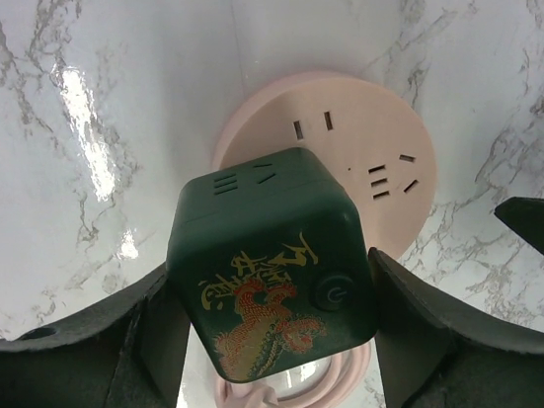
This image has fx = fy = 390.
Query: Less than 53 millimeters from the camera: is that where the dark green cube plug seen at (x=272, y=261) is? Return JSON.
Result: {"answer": false}
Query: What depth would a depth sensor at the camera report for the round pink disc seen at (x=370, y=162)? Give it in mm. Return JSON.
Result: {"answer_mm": 164}
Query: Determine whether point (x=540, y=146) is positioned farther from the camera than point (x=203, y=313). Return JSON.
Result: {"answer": true}
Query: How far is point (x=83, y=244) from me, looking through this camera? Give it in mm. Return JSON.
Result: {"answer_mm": 187}
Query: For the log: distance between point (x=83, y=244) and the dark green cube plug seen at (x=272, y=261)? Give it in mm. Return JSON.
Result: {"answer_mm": 120}
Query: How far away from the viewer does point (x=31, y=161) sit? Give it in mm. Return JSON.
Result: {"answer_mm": 168}
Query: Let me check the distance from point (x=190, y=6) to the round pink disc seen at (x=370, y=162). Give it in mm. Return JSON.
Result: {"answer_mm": 97}
